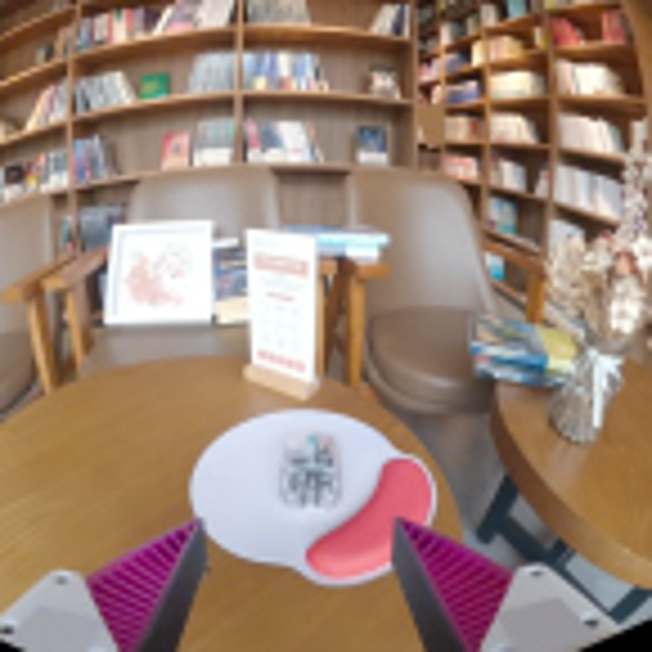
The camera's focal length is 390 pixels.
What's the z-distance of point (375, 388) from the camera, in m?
0.913 metres
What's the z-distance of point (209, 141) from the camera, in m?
1.733 metres
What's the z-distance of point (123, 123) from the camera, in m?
1.792 metres
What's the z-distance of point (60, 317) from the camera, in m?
0.956 metres
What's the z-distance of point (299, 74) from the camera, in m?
1.656 metres
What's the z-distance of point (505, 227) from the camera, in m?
2.864 metres
